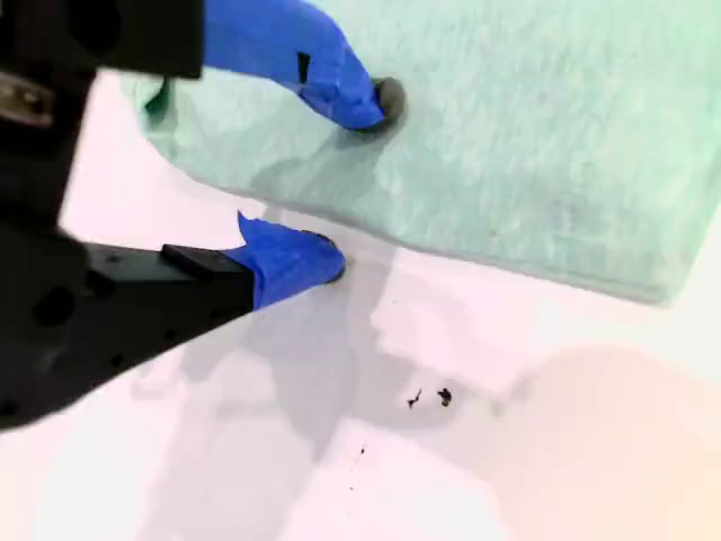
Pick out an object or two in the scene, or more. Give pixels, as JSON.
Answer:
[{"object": "cloth", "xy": [542, 125]}]

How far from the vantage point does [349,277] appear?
0.472 feet

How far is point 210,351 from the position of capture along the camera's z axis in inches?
6.42

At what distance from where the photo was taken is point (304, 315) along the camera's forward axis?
0.15 meters
